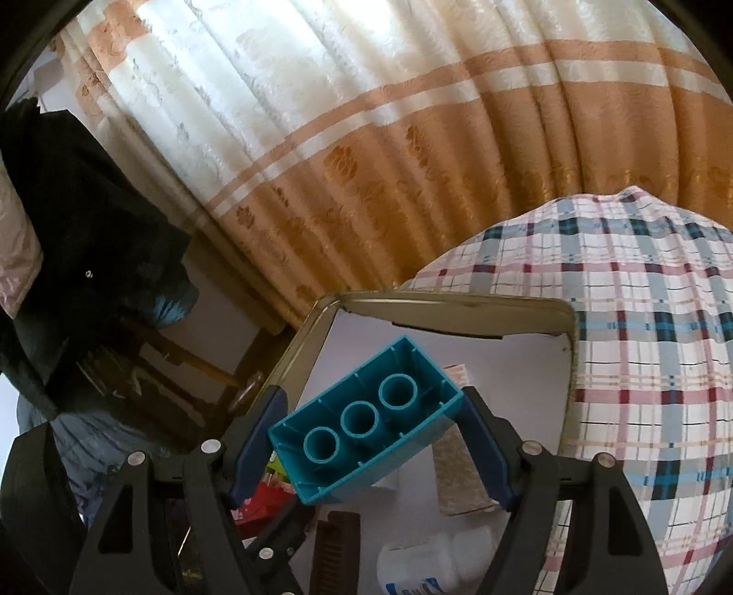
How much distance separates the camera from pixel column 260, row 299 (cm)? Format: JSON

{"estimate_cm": 119.5}

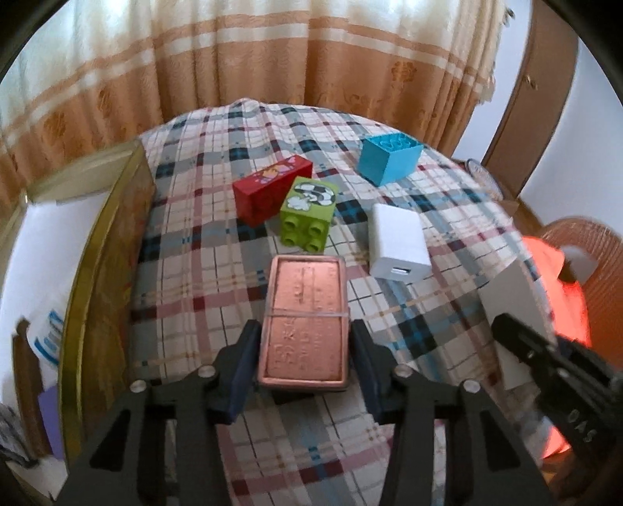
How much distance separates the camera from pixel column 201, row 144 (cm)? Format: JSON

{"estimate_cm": 22.6}

